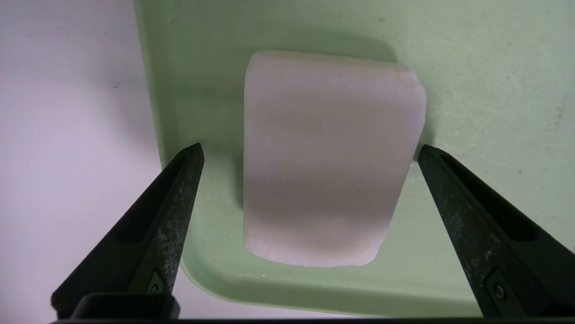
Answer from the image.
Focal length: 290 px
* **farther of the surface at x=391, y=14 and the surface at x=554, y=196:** the surface at x=554, y=196
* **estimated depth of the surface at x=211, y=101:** 121 mm
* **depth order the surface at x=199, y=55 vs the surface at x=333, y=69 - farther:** the surface at x=199, y=55
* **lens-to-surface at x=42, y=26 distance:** 113 mm
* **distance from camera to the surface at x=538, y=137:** 120 mm
